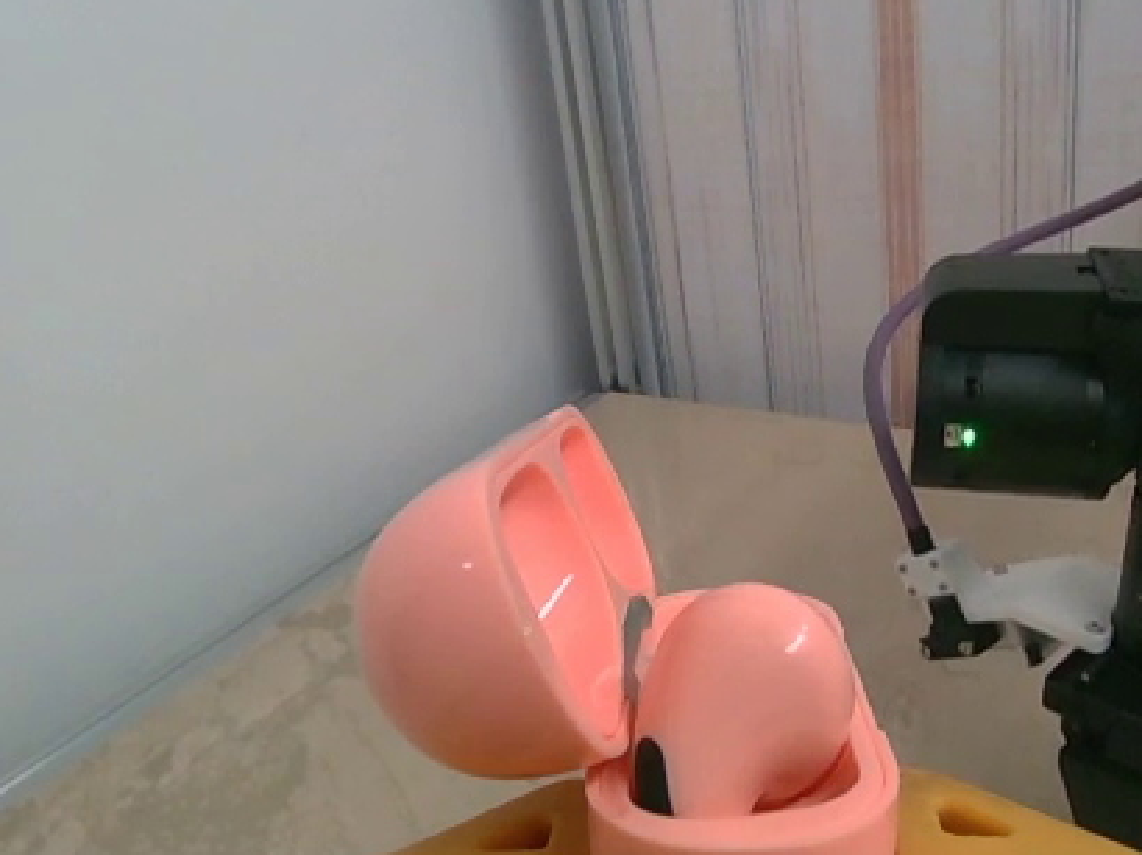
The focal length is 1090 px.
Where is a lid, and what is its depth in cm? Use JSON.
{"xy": [497, 591], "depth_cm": 6.8}
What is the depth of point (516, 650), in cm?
6.8
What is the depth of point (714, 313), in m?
0.887
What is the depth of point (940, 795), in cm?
8.2
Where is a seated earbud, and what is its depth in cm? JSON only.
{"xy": [750, 683], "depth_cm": 7.3}
